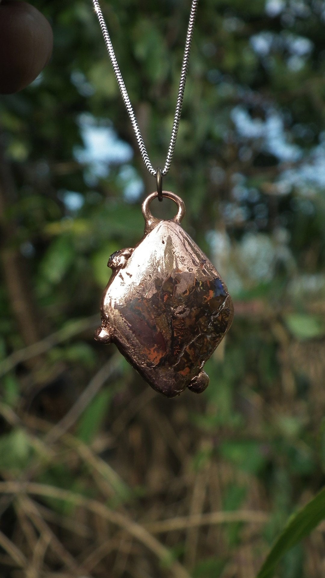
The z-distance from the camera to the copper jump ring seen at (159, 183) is 17.2 cm.
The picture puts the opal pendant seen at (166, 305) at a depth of 16.9 cm.
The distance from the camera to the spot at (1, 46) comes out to 17.2 cm.
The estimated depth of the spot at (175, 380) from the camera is 16.9 cm.
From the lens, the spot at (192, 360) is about 17.0 cm away.
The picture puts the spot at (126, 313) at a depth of 16.8 cm.
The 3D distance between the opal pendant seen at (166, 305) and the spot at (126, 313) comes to 0.8 cm.
